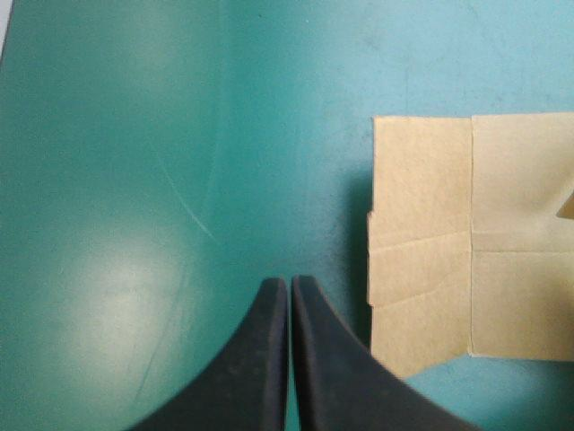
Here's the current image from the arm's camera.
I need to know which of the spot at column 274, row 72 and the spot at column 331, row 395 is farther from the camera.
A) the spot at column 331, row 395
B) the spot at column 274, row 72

B

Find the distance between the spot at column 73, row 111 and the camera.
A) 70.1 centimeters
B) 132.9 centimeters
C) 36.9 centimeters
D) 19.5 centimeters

C

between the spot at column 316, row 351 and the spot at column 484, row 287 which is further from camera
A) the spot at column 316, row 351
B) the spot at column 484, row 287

B

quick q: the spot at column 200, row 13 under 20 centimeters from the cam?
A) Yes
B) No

B

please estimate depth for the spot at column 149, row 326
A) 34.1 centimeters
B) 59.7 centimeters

A

